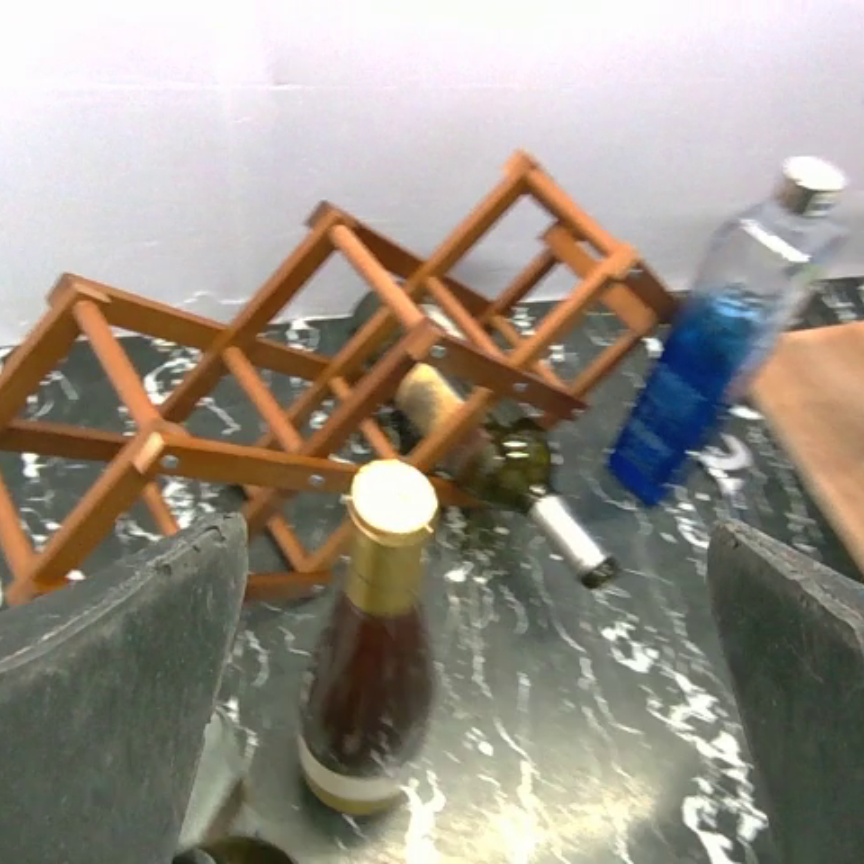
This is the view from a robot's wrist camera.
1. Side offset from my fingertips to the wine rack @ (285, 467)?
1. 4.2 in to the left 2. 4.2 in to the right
1
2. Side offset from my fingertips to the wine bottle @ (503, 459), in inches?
0.6 in to the right
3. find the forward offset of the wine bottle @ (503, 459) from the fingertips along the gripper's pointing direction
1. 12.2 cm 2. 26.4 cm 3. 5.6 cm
2
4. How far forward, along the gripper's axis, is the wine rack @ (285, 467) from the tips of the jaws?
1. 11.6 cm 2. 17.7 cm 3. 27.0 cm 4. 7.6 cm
2
